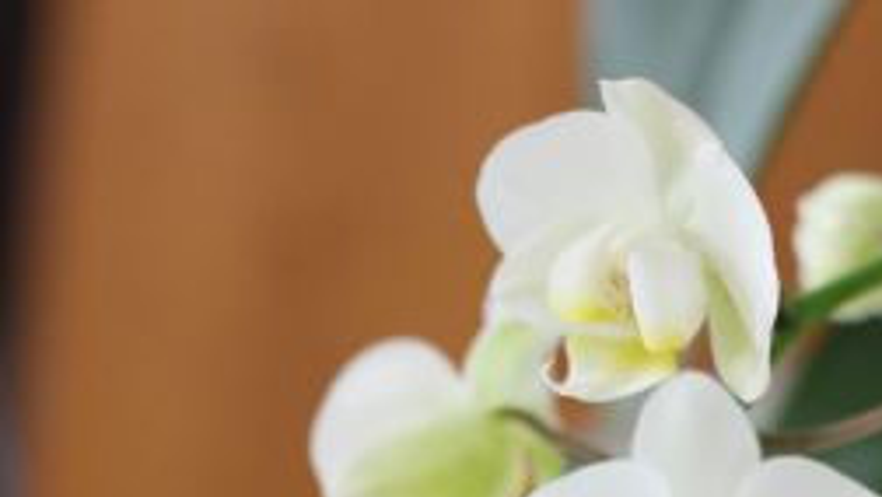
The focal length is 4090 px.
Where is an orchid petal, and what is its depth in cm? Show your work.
Location: (733, 267)
Edge pixels: (715, 148), (754, 397)
Apparent span = √((754 - 715)² + (397 - 148)²) = 252 px
True span ≈ 3.5 cm
Distance = focal length · true span / apparent span = 4090 · 3.5 / 252 = 56.8 cm
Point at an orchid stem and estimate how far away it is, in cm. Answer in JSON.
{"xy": [841, 428], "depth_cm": 60.8}
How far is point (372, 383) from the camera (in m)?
0.66
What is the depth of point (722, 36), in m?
0.75
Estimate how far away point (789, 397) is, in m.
0.76
